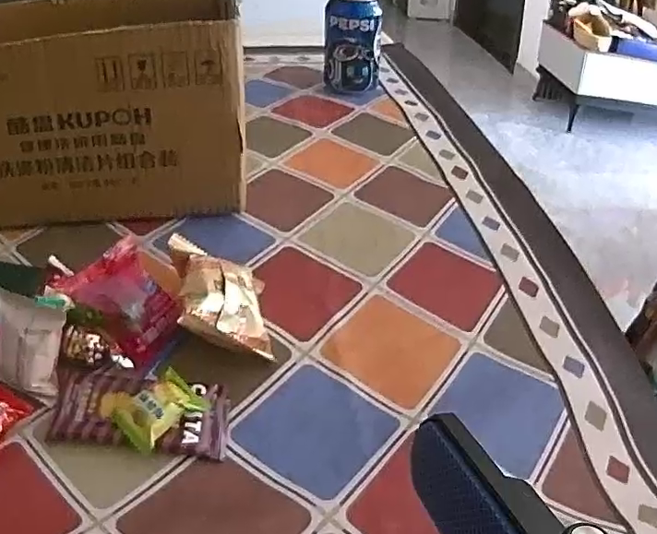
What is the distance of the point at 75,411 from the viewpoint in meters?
0.267

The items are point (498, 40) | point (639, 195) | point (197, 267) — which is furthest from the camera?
point (498, 40)

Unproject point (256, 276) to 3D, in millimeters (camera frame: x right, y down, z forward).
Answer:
(-48, 6, 378)

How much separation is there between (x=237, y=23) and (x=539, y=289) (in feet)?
0.891

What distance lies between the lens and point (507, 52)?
9.888 ft

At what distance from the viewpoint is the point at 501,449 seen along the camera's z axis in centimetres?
28.5

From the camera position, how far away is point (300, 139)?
20.86 inches

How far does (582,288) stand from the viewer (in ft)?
1.285

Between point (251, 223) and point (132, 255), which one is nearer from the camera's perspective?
point (132, 255)

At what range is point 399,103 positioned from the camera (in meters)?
0.608

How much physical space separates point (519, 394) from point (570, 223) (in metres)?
1.667

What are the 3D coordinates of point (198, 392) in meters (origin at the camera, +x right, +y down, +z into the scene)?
(-0.066, 0.067, 0.290)

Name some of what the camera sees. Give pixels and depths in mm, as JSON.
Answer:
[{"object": "cardboard box", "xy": [88, 115], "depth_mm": 344}]

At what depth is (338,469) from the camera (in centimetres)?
26.9

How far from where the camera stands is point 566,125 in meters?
2.409

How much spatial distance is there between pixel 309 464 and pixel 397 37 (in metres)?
3.307

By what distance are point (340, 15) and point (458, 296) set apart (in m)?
0.348
